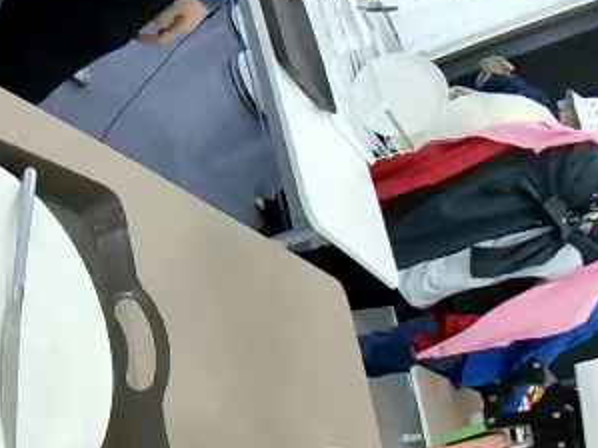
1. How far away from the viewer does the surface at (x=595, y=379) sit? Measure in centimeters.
Depth: 47.5 cm.
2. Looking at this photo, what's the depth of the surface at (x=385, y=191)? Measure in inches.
I'd estimate 82.4 in.
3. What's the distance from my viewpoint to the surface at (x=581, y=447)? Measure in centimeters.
Approximately 52.5 cm.
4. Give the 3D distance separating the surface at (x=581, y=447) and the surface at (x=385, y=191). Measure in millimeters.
Looks like 1589 mm.
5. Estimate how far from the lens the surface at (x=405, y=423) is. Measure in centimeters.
It's roughly 197.7 cm from the lens.
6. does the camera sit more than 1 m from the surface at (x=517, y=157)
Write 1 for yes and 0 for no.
1
